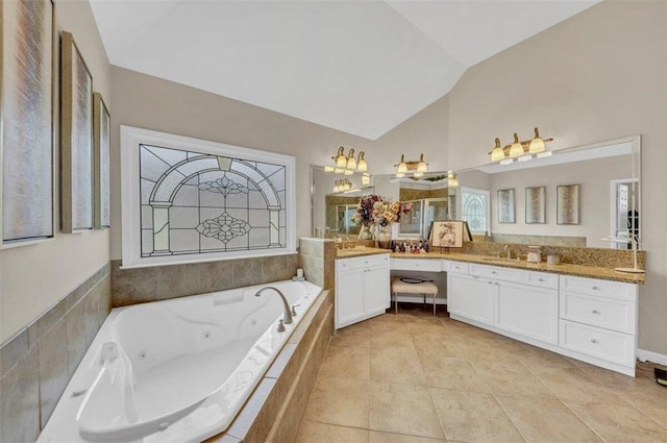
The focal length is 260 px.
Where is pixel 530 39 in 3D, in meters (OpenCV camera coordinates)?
(2.23, -2.06, 2.95)

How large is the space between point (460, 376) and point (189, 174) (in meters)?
3.00

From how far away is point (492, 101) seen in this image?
330 centimetres

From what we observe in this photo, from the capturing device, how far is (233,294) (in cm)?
247

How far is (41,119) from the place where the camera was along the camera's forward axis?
92 cm

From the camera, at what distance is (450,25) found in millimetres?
2738

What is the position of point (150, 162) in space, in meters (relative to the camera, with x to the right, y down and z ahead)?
(-1.62, -0.53, 2.31)

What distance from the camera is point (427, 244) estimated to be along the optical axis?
150 inches

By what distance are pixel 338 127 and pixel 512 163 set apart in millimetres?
2219

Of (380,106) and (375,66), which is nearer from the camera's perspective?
(375,66)

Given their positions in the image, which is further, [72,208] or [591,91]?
[591,91]

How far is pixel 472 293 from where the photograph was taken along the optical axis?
3125mm

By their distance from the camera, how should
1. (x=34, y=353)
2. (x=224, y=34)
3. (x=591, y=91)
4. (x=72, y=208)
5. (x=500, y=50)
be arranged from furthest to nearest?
(x=500, y=50) → (x=591, y=91) → (x=224, y=34) → (x=72, y=208) → (x=34, y=353)

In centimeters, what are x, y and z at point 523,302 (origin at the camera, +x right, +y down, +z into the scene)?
(196, 84, 269)

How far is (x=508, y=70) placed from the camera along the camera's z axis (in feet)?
10.4

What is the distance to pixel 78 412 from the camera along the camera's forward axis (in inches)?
39.3

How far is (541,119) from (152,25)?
12.6 feet

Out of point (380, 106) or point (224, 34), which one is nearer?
point (224, 34)

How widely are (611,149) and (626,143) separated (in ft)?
0.36

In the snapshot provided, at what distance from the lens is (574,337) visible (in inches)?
93.3

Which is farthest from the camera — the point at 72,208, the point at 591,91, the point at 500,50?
the point at 500,50

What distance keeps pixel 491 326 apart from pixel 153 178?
381 centimetres

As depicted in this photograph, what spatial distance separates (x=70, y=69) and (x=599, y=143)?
405cm
